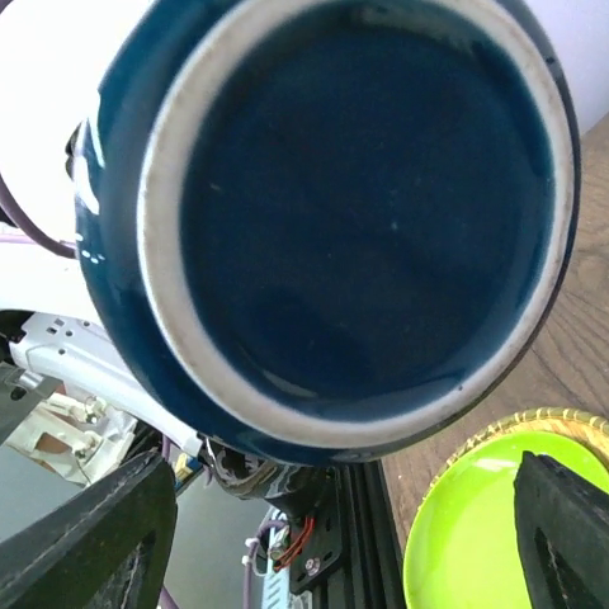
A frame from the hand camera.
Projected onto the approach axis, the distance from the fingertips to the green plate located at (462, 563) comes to 6.1 inches.
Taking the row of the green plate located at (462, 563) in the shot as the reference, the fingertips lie above it.
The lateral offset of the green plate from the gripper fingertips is 3.2 inches to the right.
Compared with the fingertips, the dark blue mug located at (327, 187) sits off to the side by 0.1 inches to the left.
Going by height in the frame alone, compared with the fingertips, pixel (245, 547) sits lower.
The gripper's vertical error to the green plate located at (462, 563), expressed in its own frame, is 9.0 inches down.
